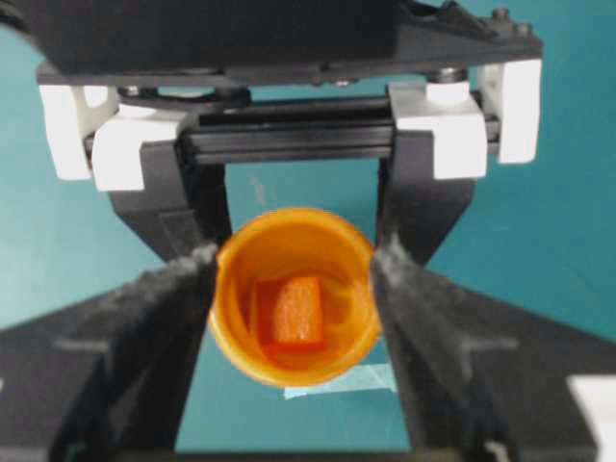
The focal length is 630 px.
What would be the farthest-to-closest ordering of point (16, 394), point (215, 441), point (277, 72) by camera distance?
point (215, 441) → point (277, 72) → point (16, 394)

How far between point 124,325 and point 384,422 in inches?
8.00

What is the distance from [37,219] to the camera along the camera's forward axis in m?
0.31

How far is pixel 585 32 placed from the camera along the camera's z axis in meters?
0.32

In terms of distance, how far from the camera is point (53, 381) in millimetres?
80

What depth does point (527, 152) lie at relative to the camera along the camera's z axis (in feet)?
0.48

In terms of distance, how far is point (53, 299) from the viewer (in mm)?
302

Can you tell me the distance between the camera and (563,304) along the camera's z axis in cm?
28.0

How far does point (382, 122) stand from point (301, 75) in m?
0.03

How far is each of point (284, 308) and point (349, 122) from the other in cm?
5.4

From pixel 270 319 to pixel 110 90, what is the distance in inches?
2.92

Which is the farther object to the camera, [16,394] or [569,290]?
[569,290]

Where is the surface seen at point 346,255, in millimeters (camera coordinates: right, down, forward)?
(11, 4, 168)

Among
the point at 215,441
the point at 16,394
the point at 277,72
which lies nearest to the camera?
the point at 16,394

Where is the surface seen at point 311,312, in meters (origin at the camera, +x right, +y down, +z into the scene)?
(0.002, 0.020, 0.171)

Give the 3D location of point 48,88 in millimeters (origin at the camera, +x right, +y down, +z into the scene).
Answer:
(-61, -36, 149)

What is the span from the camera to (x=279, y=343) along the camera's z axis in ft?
0.56

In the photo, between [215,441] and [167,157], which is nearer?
[167,157]

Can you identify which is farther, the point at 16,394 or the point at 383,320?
the point at 383,320

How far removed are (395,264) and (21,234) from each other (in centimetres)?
23.7

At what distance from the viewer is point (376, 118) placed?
0.506 feet

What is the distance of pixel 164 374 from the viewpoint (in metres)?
0.12

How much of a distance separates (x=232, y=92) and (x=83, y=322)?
74 millimetres
